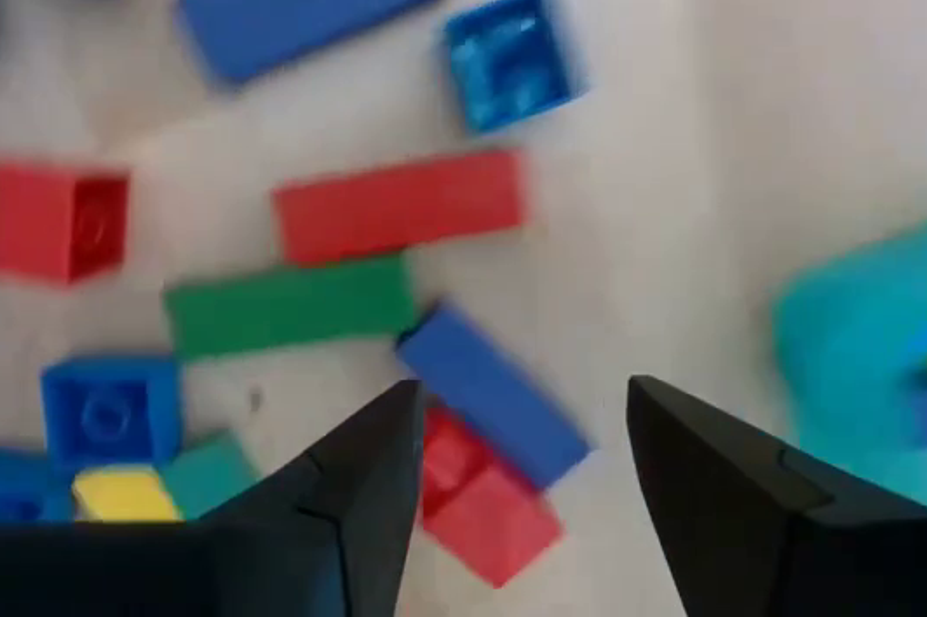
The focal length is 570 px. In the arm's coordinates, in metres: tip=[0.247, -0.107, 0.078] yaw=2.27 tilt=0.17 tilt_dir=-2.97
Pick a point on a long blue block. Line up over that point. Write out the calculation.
Long blue block: pixel (487, 389)
Where the gripper would land: (477, 307)
Offset right in the picture ~ 0.002 m
Offset up in the picture ~ -0.025 m
Picture right, in the arm's axes = (cos(yaw), sin(yaw)) = (cos(2.27), sin(2.27)) = (-0.644, 0.765)
Picture up, in the arm's axes = (-sin(yaw), cos(yaw)) = (-0.765, -0.644)
Move = offset right * picture right + offset up * picture up = 0.002 * (-0.644, 0.765) + (-0.025) * (-0.765, -0.644) = (0.018, 0.018) m
Goal = tip + move = (0.247, -0.107) + (0.018, 0.018) = (0.265, -0.089) m
Length of the move = sqrt(0.018**2 + 0.018**2) = 0.025 m
Already lined up (within 0.02 m)? 0.025 >= 0.02, so no
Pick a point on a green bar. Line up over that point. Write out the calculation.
Green bar: pixel (284, 305)
Where the gripper would land: (477, 307)
Offset right in the picture ~ -0.061 m
Offset up in the picture ~ 0.005 m
Picture right, in the arm's axes = (cos(yaw), sin(yaw)) = (cos(2.27), sin(2.27)) = (-0.644, 0.765)
Picture up, in the arm's axes = (-sin(yaw), cos(yaw)) = (-0.765, -0.644)
Move = offset right * picture right + offset up * picture up = -0.061 * (-0.644, 0.765) + 0.005 * (-0.765, -0.644) = (0.035, -0.050) m
Goal = tip + move = (0.247, -0.107) + (0.035, -0.050) = (0.282, -0.157) m
Length of the move = sqrt(0.035**2 + (-0.050)**2) = 0.061 m
Already lined up (within 0.02 m)? 0.061 >= 0.02, so no
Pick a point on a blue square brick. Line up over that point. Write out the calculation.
Blue square brick: pixel (110, 396)
Where the gripper would land: (477, 307)
Offset right in the picture ~ -0.114 m
Offset up in the picture ~ -0.022 m
Picture right, in the arm's axes = (cos(yaw), sin(yaw)) = (cos(2.27), sin(2.27)) = (-0.644, 0.765)
Picture up, in the arm's axes = (-sin(yaw), cos(yaw)) = (-0.765, -0.644)
Move = offset right * picture right + offset up * picture up = -0.114 * (-0.644, 0.765) + (-0.022) * (-0.765, -0.644) = (0.090, -0.073) m
Goal = tip + move = (0.247, -0.107) + (0.090, -0.073) = (0.337, -0.180) m
Length of the move = sqrt(0.090**2 + (-0.073)**2) = 0.116 m
Already lined up (within 0.02 m)? 0.116 >= 0.02, so no
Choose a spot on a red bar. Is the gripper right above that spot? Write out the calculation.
Red bar: pixel (382, 210)
Where the gripper would land: (477, 307)
Offset right in the picture ~ -0.031 m
Offset up in the picture ~ 0.034 m
Picture right, in the arm's axes = (cos(yaw), sin(yaw)) = (cos(2.27), sin(2.27)) = (-0.644, 0.765)
Picture up, in the arm's axes = (-sin(yaw), cos(yaw)) = (-0.765, -0.644)
Move = offset right * picture right + offset up * picture up = -0.031 * (-0.644, 0.765) + 0.034 * (-0.765, -0.644) = (-0.006, -0.046) m
Goal = tip + move = (0.247, -0.107) + (-0.006, -0.046) = (0.241, -0.153) m
Length of the move = sqrt((-0.006)**2 + (-0.046)**2) = 0.046 m
Lined up (within 0.02 m)? 0.046 >= 0.02, so no
